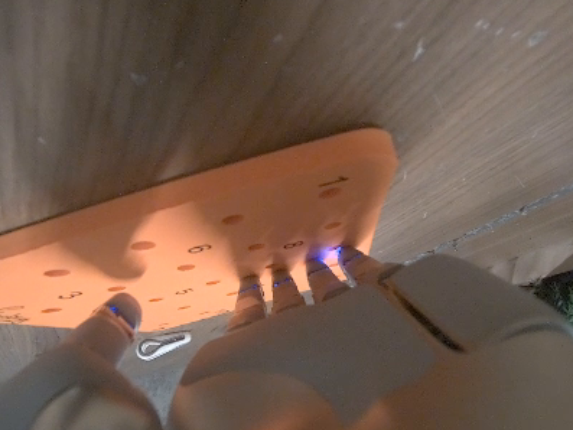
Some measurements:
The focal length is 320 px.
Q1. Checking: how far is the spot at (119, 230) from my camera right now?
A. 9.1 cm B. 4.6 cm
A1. A. 9.1 cm

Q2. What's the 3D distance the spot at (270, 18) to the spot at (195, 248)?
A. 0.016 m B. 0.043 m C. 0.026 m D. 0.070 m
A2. D. 0.070 m

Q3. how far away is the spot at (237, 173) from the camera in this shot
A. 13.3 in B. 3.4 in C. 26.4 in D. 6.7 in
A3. B. 3.4 in

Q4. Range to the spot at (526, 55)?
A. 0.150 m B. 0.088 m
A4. B. 0.088 m

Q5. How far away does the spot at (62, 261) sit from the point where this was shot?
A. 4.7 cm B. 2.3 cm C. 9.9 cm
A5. C. 9.9 cm

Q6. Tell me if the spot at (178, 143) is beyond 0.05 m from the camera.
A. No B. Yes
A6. B. Yes

